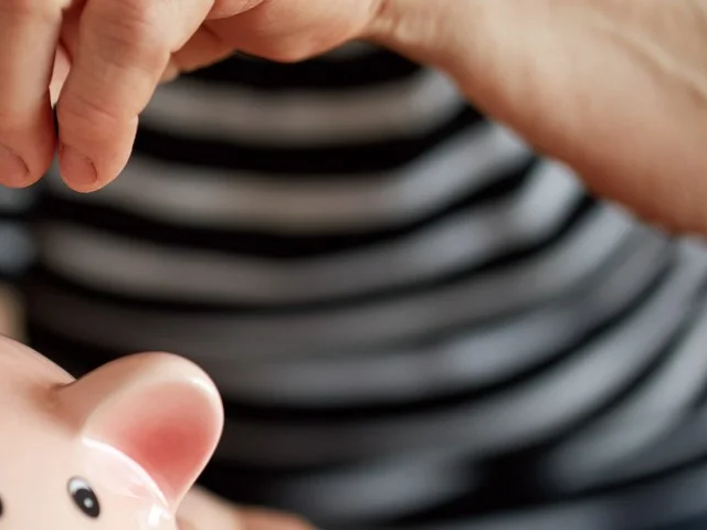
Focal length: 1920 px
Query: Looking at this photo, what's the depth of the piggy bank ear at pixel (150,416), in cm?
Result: 41.3 centimeters
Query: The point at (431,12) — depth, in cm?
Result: 57.2 centimeters
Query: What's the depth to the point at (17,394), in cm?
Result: 40.5 centimeters
